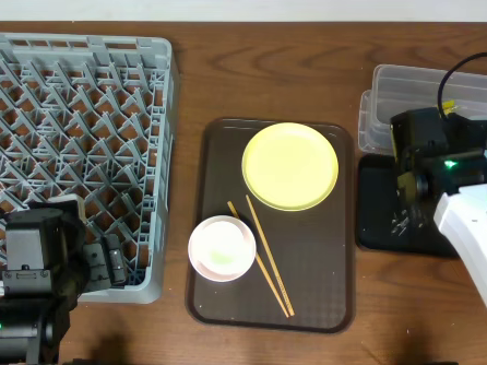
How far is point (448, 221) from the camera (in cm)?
53.3
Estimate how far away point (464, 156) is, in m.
0.559
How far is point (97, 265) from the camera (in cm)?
64.4
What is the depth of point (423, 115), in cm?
61.5
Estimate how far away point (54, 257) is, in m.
0.540
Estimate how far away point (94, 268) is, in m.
0.646
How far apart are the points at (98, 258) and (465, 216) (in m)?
0.433
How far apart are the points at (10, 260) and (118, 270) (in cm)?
17.4
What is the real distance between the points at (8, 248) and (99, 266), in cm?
15.0
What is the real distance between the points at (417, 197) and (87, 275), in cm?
40.9
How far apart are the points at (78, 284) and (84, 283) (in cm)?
2.4
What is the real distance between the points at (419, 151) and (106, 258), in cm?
41.4
